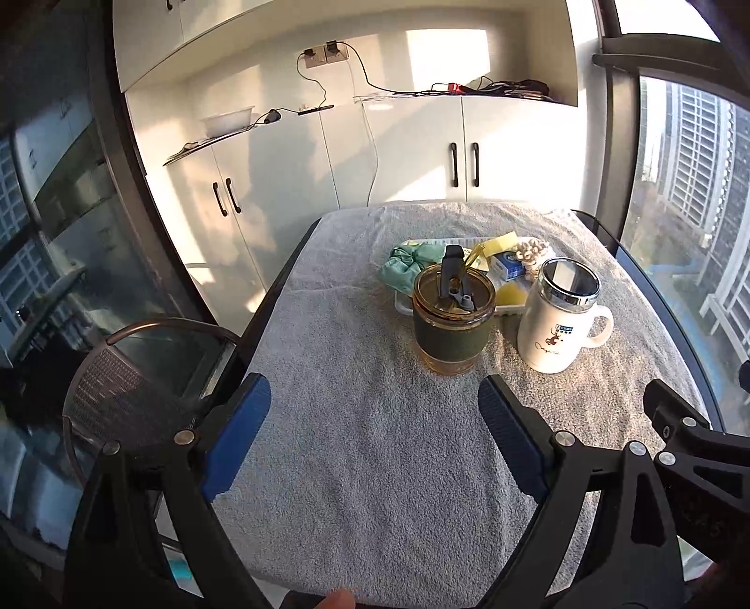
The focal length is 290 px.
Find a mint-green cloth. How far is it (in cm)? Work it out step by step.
Position in the image: (404, 263)
Opposite edges: (389, 286), (426, 243)
Span in the image = sqrt((426 - 389)^2 + (286 - 243)^2) = 57 px
Physical span: about 8.2 cm
Depth = focal length * physical span / span in the image = 290 * 8.2 / 57 = 41.7 cm
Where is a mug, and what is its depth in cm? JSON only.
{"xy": [561, 311], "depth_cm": 25.3}
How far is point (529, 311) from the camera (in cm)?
29.5
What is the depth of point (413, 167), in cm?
74.6
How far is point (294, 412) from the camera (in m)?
0.324
